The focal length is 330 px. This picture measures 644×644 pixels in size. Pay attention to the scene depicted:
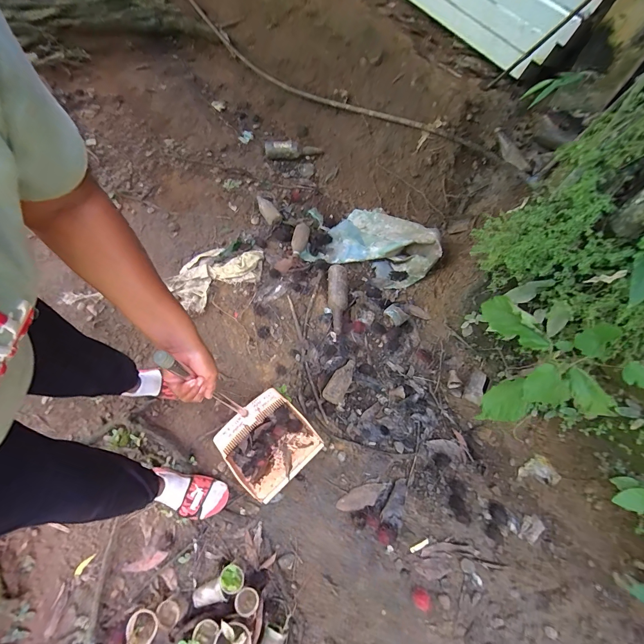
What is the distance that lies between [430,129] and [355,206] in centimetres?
47.0

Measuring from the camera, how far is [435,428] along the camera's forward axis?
1.165 metres

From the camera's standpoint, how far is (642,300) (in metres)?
0.630

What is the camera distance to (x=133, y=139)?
1822 millimetres

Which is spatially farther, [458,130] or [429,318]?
[458,130]

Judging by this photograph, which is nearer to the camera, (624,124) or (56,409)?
(624,124)

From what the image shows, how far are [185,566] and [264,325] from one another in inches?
32.10

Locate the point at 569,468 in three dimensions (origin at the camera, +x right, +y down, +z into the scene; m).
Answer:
(0.842, 0.499, 1.107)

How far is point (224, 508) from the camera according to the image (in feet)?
3.272

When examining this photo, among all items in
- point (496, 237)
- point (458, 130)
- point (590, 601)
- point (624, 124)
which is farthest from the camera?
point (458, 130)

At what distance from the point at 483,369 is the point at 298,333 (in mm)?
729

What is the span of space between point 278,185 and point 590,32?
143.0 cm

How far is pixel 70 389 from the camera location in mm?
706

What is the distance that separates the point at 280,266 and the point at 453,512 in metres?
1.125

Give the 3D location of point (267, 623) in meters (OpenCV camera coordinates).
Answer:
(-0.151, 0.841, 0.907)

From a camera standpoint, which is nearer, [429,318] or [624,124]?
[624,124]

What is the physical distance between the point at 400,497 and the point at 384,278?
0.849m

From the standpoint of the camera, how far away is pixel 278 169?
69.22 inches

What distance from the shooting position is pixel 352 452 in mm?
1120

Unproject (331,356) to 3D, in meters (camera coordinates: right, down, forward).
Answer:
(0.037, 0.131, 1.253)

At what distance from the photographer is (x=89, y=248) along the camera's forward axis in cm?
37.9

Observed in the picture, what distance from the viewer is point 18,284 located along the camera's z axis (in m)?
0.241

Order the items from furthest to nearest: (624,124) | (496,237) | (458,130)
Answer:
(458,130) > (496,237) > (624,124)
